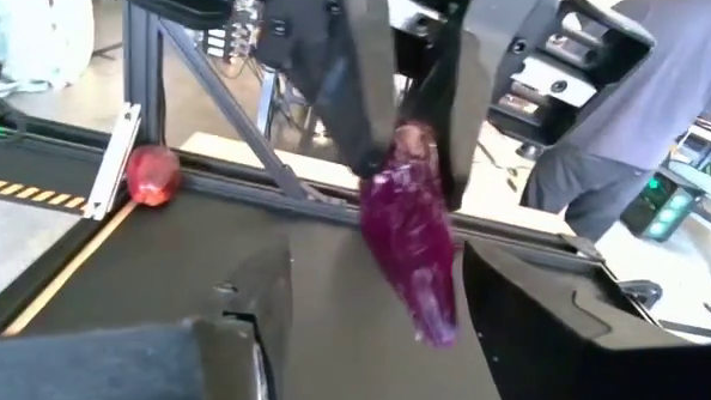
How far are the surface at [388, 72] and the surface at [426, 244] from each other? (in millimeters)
approx 38 mm

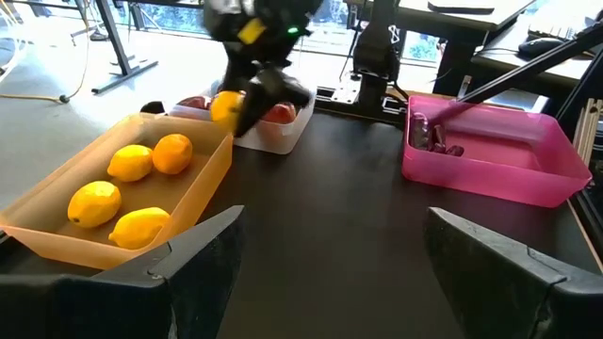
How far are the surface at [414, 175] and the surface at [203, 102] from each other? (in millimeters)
approx 394 mm

